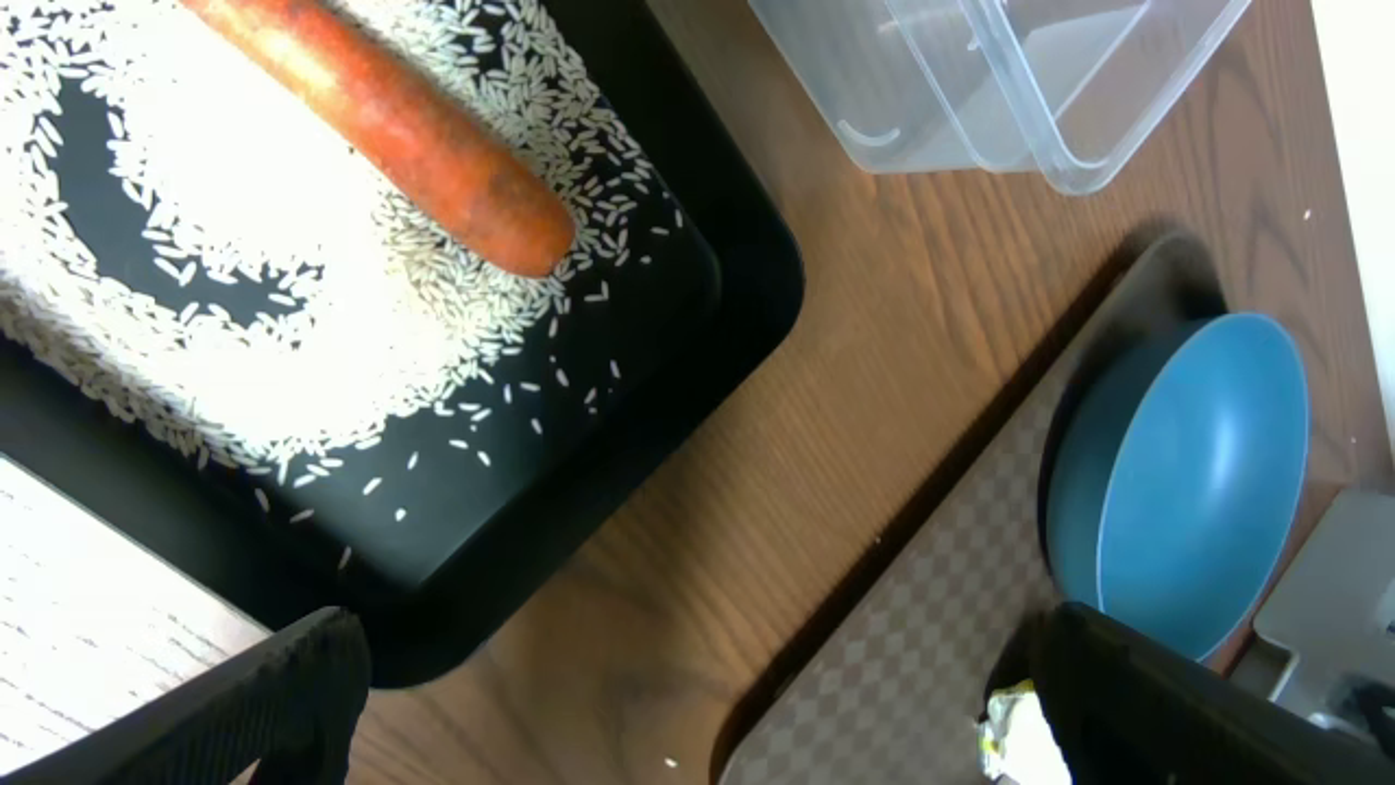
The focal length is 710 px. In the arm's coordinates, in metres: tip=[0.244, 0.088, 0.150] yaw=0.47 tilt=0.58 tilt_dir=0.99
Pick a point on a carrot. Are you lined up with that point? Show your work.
Carrot: at (415, 131)
Going straight down, the gripper lands at: (462, 419)
Offset right in the picture ≈ -0.013 m
Offset up in the picture ≈ 0.084 m
Picture right, in the arm's axes = (cos(yaw), sin(yaw)) = (cos(0.47), sin(0.47)) = (0.892, 0.453)
Picture up, in the arm's axes = (-sin(yaw), cos(yaw)) = (-0.453, 0.892)
Move = offset right × picture right + offset up × picture up = -0.013 × (0.892, 0.453) + 0.084 × (-0.453, 0.892) = (-0.050, 0.069) m
New position = tip + move = (0.244, 0.088) + (-0.050, 0.069) = (0.194, 0.157) m
Length of the move = √((-0.050)² + 0.069²) = 0.085 m
Lined up (within 0.02 m)? 0.085 ≥ 0.02, so no
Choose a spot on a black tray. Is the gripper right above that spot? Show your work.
Black tray: at (432, 602)
Going straight down, the gripper lands at: (462, 419)
Offset right in the picture ≈ -0.014 m
Offset up in the picture ≈ -0.057 m
Picture right, in the arm's axes = (cos(yaw), sin(yaw)) = (cos(0.47), sin(0.47)) = (0.892, 0.453)
Picture up, in the arm's axes = (-sin(yaw), cos(yaw)) = (-0.453, 0.892)
Move = offset right × picture right + offset up × picture up = -0.014 × (0.892, 0.453) + (-0.057) × (-0.453, 0.892) = (0.013, -0.057) m
New position = tip + move = (0.244, 0.088) + (0.013, -0.057) = (0.257, 0.031) m
Length of the move = √(0.013² + (-0.057)²) = 0.058 m
Lined up (within 0.02 m)? 0.058 ≥ 0.02, so no
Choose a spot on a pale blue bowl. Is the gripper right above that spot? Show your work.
Pale blue bowl: at (1184, 445)
Going straight down, the gripper lands at: (462, 419)
Offset right in the picture ≈ 0.414 m
Offset up in the picture ≈ -0.055 m
Picture right, in the arm's axes = (cos(yaw), sin(yaw)) = (cos(0.47), sin(0.47)) = (0.892, 0.453)
Picture up, in the arm's axes = (-sin(yaw), cos(yaw)) = (-0.453, 0.892)
Move = offset right × picture right + offset up × picture up = 0.414 × (0.892, 0.453) + (-0.055) × (-0.453, 0.892) = (0.394, 0.138) m
New position = tip + move = (0.244, 0.088) + (0.394, 0.138) = (0.638, 0.226) m
Length of the move = √(0.394² + 0.138²) = 0.417 m
Lined up (within 0.02 m)? 0.417 ≥ 0.02, so no
